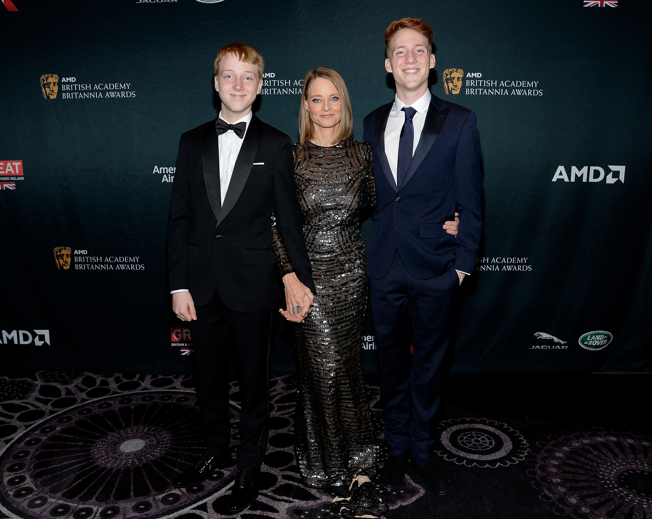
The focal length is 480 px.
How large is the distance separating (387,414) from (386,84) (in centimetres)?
225

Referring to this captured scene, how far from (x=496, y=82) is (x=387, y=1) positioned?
938 millimetres

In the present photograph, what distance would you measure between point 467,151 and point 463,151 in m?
0.02

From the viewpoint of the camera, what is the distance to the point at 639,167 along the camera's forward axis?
346cm

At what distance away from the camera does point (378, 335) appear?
2.32 metres

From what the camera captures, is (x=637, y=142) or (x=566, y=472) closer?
(x=566, y=472)

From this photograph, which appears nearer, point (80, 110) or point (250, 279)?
point (250, 279)

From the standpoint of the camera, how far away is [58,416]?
310 centimetres

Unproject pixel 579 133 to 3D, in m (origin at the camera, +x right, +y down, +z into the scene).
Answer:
(1.81, -0.90, 3.43)

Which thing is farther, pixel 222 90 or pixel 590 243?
pixel 590 243

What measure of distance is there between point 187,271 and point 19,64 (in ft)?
8.20

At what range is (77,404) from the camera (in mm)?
3256

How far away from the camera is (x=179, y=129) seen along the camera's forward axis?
3477 mm

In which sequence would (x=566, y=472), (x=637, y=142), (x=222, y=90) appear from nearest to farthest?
(x=222, y=90)
(x=566, y=472)
(x=637, y=142)

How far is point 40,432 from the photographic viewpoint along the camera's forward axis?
2904 mm

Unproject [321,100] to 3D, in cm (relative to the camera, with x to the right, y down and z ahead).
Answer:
(-2, -70, 211)

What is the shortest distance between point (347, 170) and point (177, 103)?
1902 mm

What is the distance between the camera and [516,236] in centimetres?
356

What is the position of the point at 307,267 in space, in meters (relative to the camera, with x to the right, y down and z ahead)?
(-0.08, 0.04, 2.12)

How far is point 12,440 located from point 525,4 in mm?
4290

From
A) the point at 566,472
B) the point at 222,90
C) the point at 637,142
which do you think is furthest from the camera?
the point at 637,142

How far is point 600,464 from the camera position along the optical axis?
2.58 meters

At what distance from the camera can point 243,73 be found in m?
2.05
